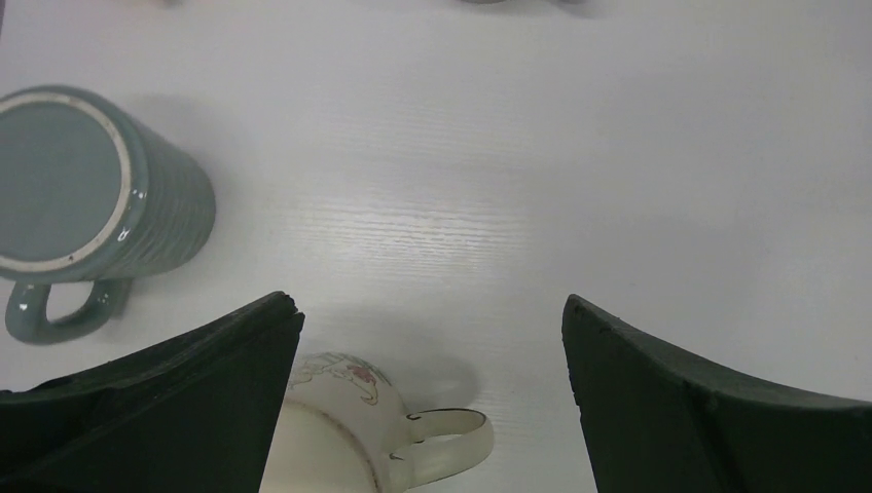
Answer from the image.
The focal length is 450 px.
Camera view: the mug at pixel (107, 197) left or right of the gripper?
From what I can see, left.
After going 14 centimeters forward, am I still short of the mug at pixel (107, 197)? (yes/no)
no
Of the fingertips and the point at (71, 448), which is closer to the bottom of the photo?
The point at (71, 448) is closer to the bottom edge than the fingertips.
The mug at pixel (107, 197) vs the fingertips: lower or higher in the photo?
The mug at pixel (107, 197) is higher in the photo.
